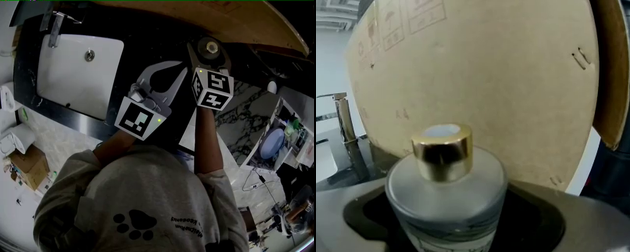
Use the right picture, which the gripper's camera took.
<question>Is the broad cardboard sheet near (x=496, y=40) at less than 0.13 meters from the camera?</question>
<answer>Yep</answer>
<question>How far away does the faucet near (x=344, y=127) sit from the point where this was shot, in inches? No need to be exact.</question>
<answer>9 inches</answer>
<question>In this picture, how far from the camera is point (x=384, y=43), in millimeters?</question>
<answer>119 millimeters</answer>
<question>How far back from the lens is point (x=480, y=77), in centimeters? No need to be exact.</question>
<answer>11 centimeters</answer>
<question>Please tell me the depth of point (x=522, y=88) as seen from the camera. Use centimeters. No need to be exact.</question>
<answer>10 centimeters</answer>
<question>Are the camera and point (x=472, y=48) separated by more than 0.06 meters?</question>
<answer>Yep</answer>
